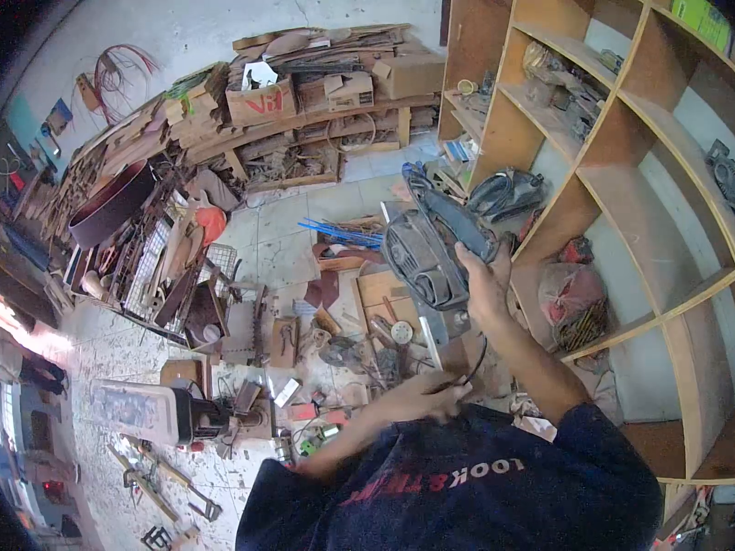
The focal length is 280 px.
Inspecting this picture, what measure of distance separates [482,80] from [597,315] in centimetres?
106.0

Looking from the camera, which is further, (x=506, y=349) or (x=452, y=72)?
(x=452, y=72)

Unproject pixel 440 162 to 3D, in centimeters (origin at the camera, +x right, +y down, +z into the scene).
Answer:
(38.4, -60.9, 139.6)

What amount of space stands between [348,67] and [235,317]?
70.63 inches

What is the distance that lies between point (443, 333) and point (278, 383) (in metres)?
1.27

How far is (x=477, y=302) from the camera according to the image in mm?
374

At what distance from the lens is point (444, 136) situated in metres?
1.22

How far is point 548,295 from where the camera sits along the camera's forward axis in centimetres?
82.8

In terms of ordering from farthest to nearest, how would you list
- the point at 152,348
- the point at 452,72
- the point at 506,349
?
the point at 152,348
the point at 452,72
the point at 506,349

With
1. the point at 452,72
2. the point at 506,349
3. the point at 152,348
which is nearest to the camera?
the point at 506,349

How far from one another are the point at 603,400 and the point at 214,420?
1.34 metres

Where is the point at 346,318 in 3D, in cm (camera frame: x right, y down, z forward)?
(-11.7, 24.0, 156.9)

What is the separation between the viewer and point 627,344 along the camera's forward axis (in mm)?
651

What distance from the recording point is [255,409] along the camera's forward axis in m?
1.31

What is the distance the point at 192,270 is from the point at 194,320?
0.30m

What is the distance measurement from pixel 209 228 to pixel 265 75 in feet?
3.67

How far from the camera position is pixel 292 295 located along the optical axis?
165.8 cm

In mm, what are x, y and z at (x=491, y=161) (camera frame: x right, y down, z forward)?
(477, -453, 962)

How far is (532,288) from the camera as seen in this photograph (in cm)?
88.8

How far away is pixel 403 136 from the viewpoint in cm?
199.8

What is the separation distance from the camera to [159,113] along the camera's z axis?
124.8 cm

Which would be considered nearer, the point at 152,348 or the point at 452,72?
the point at 452,72
